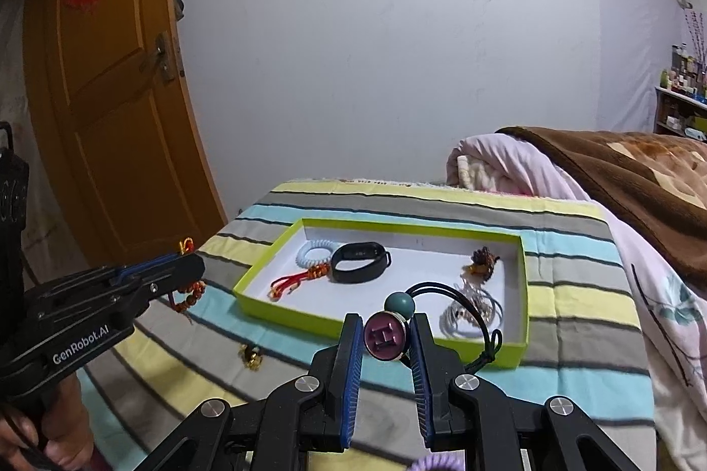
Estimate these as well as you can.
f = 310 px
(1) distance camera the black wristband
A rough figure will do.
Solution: Its depth is about 36 cm.
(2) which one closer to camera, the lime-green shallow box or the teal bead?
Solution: Should be the teal bead.
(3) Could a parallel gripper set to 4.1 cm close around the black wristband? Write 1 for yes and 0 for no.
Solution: 0
